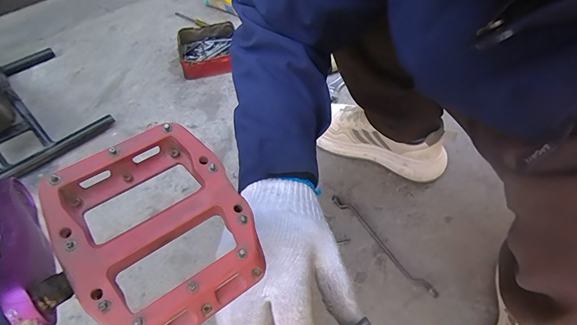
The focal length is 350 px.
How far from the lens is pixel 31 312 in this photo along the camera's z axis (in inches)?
6.58

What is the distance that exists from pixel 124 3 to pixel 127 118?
0.524 meters

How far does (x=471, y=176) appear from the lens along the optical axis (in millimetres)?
657

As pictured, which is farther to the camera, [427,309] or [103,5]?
[103,5]

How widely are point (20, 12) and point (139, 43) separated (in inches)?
19.64

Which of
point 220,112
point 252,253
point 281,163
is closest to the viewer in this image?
point 252,253

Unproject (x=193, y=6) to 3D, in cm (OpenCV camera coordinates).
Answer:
(-28.8, -47.3, 106.0)

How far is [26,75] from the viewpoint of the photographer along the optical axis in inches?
35.38

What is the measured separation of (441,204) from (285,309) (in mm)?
479

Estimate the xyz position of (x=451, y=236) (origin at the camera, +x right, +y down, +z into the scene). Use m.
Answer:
(0.274, 0.125, 0.590)

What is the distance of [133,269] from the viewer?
55.7cm

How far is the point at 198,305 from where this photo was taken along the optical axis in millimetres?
191

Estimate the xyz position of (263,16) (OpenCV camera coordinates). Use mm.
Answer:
(-25, -145, 348)

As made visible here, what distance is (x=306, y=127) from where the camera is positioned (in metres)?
0.343

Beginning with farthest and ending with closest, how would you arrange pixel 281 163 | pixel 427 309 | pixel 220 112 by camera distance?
pixel 220 112, pixel 427 309, pixel 281 163

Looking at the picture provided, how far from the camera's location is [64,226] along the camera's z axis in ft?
0.615

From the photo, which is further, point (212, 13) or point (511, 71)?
point (212, 13)

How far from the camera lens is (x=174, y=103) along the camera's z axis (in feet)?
2.653

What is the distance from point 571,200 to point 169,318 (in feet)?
0.680

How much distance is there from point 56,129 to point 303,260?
0.737 metres

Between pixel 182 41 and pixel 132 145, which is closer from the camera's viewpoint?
pixel 132 145

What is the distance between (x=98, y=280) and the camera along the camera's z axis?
0.181 m

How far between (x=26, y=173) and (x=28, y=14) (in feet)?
2.398
